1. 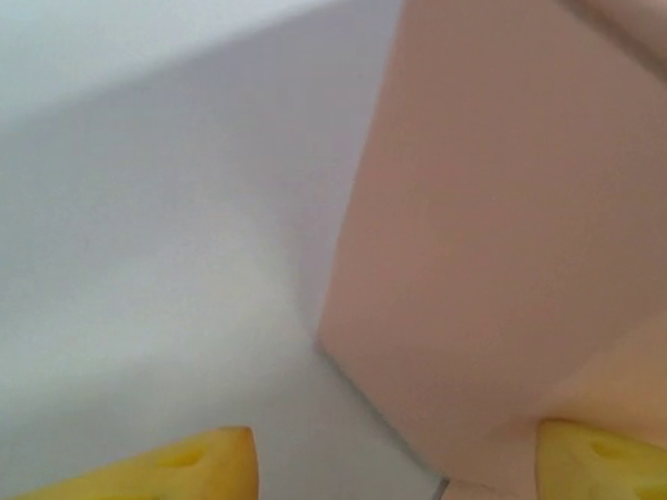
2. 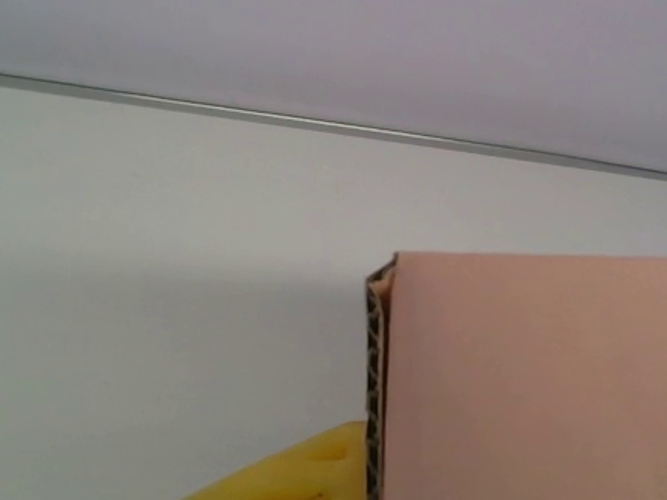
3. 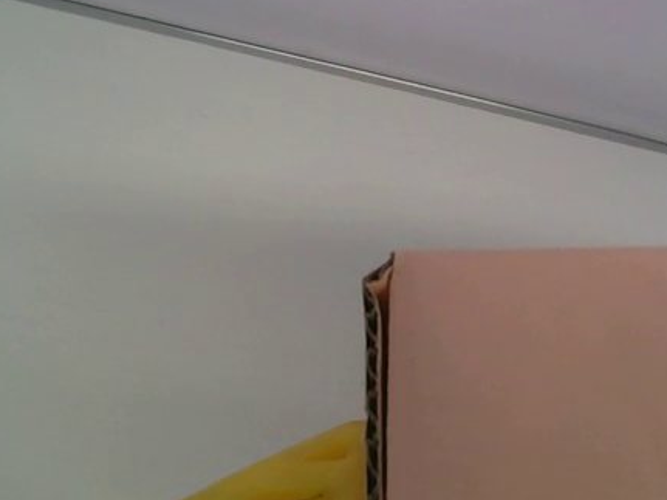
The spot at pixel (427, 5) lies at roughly 49.3 centimetres from the camera.
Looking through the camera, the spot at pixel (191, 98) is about 44.3 centimetres away.
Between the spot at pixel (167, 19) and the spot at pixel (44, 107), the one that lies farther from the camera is the spot at pixel (167, 19).
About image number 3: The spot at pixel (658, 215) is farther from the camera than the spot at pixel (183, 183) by 9.3 centimetres.
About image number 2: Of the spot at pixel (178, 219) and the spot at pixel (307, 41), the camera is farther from the spot at pixel (307, 41).
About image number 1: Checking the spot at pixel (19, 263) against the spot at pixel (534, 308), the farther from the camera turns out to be the spot at pixel (19, 263).
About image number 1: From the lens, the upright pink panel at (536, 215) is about 6.8 centimetres away.
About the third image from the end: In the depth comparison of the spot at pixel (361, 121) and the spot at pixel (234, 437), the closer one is the spot at pixel (234, 437).
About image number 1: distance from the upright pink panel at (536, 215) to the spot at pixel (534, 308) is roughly 1.5 centimetres
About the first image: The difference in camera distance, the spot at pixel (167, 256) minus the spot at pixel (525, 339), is 5.9 centimetres.
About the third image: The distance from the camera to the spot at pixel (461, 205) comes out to 43.2 centimetres.
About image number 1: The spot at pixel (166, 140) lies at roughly 15.4 centimetres from the camera.
